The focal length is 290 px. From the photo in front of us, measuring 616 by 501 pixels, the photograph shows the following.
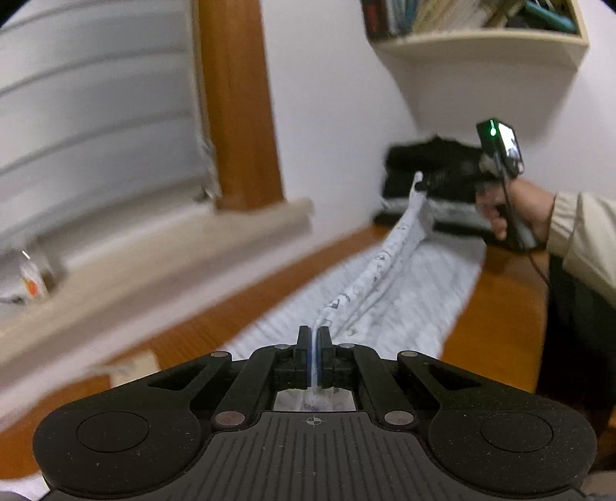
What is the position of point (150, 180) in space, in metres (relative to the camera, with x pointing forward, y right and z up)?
(0.383, -0.254, 0.126)

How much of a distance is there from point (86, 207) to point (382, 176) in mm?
658

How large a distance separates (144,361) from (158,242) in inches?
6.84

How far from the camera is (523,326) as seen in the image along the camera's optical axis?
28.4 centimetres

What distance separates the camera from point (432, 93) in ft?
2.417

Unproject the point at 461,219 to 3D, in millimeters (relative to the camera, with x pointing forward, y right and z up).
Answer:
(579, 326, 95)

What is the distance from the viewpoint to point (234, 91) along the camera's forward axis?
37.0 centimetres

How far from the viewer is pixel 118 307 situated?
325 mm

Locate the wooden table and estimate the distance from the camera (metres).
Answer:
(496, 328), 0.295 metres

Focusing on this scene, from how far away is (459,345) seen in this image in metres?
0.282

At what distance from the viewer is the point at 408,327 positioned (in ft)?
1.039

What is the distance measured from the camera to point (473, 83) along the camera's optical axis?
0.636 metres

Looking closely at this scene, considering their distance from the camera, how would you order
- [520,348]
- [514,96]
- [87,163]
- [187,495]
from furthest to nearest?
[514,96] > [87,163] > [520,348] > [187,495]

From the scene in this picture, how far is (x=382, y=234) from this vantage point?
64.0 cm

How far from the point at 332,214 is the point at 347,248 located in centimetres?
8.3

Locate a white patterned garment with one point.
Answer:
(389, 265)

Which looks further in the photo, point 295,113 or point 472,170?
point 295,113

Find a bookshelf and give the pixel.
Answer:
[477, 34]

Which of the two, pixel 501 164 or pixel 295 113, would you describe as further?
pixel 295 113

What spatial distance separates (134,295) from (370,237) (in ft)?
1.567
